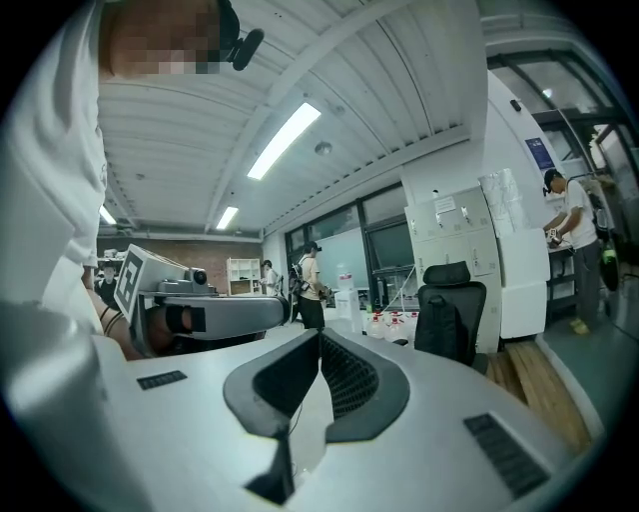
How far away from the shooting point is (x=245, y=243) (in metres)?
4.608

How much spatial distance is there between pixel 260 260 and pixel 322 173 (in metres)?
3.526

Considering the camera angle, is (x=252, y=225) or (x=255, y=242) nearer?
(x=252, y=225)

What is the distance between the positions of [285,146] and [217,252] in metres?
3.885

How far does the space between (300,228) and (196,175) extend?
9.410ft

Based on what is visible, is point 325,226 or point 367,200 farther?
point 325,226

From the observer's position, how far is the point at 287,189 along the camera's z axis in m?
2.827

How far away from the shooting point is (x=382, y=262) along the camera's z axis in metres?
2.643

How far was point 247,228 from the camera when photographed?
4.508 m

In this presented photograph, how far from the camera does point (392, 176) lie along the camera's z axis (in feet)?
7.243

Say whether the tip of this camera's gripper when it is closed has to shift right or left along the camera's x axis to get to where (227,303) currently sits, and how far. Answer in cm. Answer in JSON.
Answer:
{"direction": "left", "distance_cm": 6.0}

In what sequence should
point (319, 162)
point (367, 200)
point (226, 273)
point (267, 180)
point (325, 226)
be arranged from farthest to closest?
1. point (226, 273)
2. point (325, 226)
3. point (367, 200)
4. point (267, 180)
5. point (319, 162)

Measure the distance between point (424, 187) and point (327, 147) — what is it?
1.489 m

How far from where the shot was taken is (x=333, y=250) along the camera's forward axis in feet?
11.036

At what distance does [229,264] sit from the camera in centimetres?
407.4

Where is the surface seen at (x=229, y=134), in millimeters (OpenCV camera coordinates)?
(-1071, -1427, 1348)

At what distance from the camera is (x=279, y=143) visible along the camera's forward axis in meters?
1.311

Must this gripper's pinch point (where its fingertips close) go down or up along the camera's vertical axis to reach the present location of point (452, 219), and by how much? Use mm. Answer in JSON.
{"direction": "up", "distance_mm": 430}

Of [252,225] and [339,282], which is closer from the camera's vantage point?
[339,282]

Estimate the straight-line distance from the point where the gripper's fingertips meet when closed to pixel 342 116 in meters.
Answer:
2.109

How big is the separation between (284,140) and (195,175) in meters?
1.678

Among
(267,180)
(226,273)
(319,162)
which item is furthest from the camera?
(226,273)

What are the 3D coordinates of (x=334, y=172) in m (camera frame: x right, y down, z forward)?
(0.269, -1.469, 2.486)

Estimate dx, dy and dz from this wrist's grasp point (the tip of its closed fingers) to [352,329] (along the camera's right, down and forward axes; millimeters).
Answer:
(531, 1120, 2122)

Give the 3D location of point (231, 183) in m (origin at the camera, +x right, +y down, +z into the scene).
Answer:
(-1.549, -1.255, 2.285)

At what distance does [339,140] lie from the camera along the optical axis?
176.5cm

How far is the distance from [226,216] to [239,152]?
162.0cm
